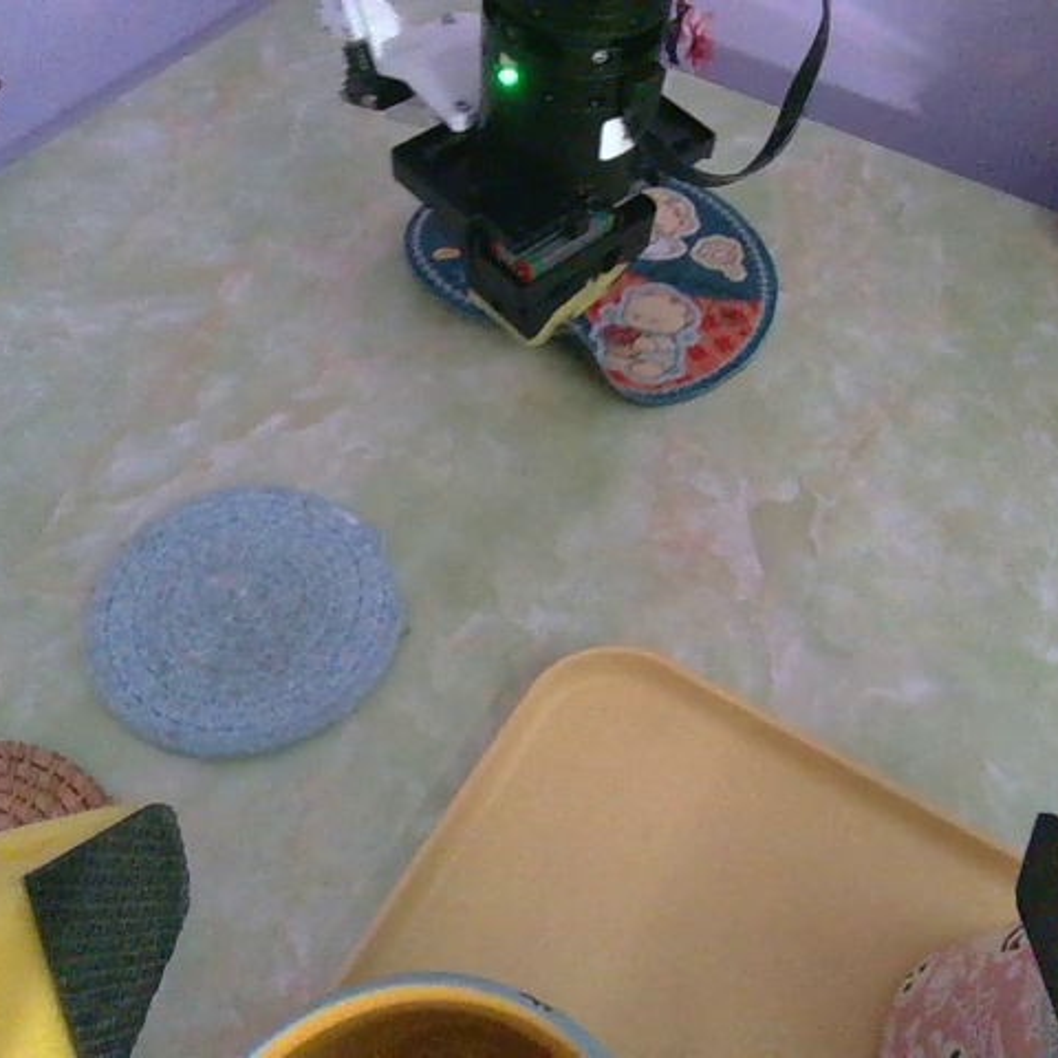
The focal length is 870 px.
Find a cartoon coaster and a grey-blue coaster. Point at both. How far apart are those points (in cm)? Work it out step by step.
Cartoon coaster: at (684, 318), depth ≈ 39.6 cm
Grey-blue coaster: at (243, 627), depth ≈ 30.2 cm
Gap across the image ≈ 21.0 cm
Depth gap = 39.6 - 30.2 = 9.4 cm
Total distance = √(gap across the image² + depth gap²) = √(21.0² + 9.4²) = 23.0 cm
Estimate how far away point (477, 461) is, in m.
0.355
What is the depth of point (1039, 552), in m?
0.353
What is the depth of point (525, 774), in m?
0.283
